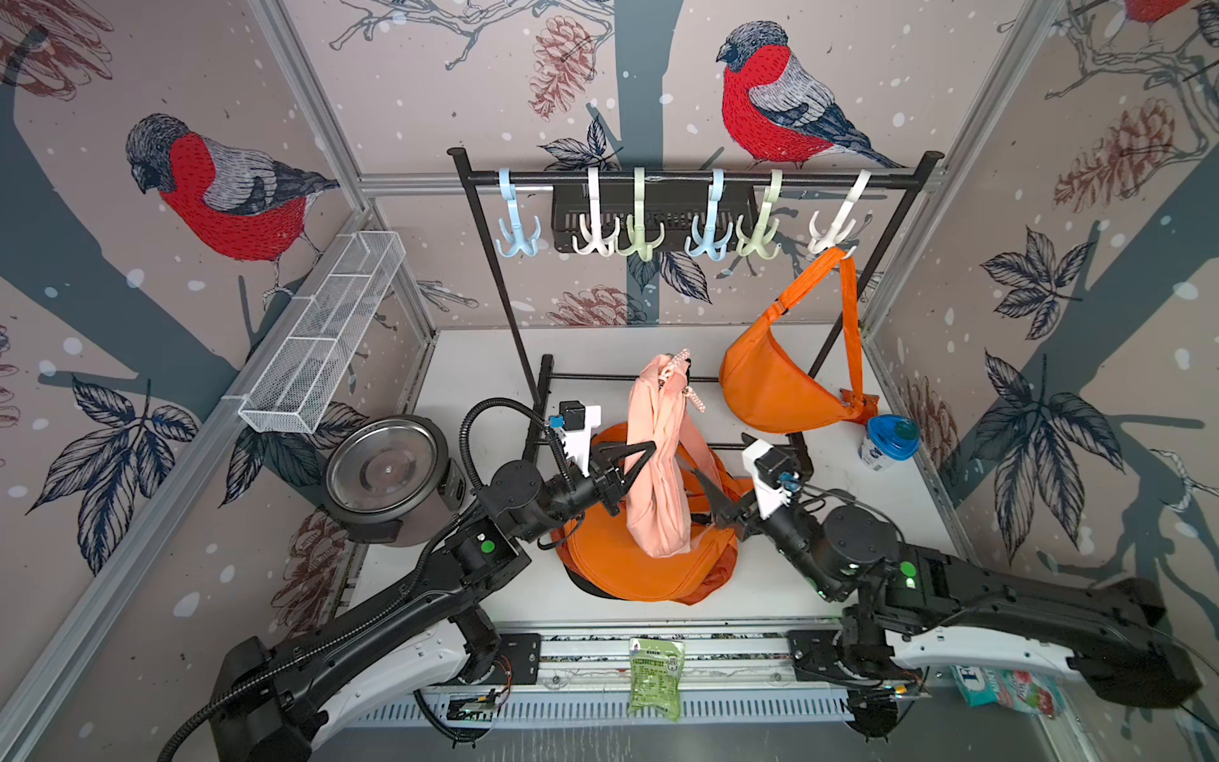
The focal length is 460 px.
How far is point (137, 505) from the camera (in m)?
0.54
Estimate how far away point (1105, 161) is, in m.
0.61
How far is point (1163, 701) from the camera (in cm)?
45.9
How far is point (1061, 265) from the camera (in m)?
0.67
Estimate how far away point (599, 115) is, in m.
0.88
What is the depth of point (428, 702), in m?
0.71
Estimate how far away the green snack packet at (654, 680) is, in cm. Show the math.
Edges: (628, 679), (680, 680)
Real size ≈ 8.0 cm
Size in pixels = √((680 − 628)² + (680 − 679)²) = 52 px
Distance = focal length × real size ÷ size in pixels = 460 × 8.0 ÷ 52 = 70.8 cm
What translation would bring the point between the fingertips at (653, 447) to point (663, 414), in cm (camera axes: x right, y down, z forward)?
1.4, -4.7, -0.2
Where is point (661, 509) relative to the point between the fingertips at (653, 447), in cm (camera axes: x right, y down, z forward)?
1.0, 8.1, -1.2
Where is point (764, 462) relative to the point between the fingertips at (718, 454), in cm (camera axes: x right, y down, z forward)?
2.2, -1.6, -12.9
